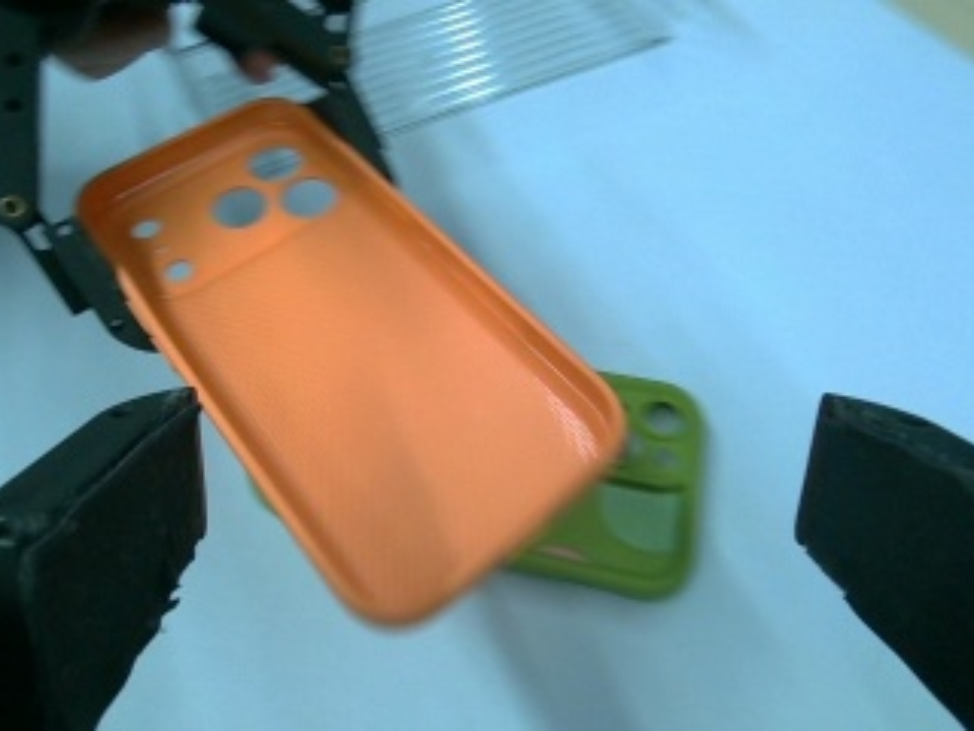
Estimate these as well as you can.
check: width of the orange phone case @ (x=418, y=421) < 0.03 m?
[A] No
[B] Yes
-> A
